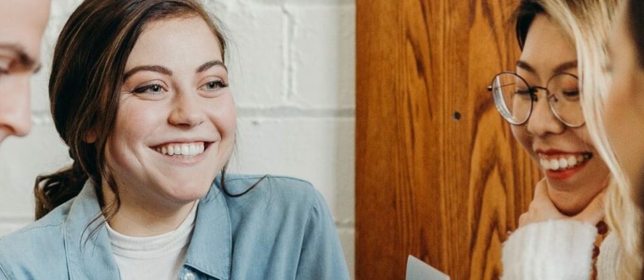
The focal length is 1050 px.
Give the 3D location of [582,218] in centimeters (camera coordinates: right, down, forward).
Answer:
(30, 9, 123)

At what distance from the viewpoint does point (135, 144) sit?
1294 millimetres

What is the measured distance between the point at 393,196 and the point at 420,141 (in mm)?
90

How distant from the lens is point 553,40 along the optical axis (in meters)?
1.19

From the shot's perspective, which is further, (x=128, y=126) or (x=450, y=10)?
(x=450, y=10)

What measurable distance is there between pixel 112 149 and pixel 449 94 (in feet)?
1.69

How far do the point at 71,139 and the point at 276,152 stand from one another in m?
0.36

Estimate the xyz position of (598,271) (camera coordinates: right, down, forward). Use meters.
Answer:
(0.33, 0.16, 1.26)

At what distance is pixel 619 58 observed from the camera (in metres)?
0.79

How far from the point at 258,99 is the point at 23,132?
75 cm

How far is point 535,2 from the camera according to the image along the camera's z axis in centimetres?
123

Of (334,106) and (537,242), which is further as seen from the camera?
(334,106)

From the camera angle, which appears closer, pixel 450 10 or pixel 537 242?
pixel 537 242

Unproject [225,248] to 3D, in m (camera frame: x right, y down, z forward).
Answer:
(-0.13, 0.14, 1.38)

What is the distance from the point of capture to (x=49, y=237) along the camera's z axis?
1.33 metres

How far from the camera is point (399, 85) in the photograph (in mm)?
1552

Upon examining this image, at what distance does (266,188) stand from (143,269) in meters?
0.20

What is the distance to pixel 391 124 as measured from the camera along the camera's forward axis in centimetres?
156

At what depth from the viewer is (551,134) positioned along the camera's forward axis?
1210mm

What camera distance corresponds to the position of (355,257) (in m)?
1.58

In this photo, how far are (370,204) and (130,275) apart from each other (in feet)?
1.30
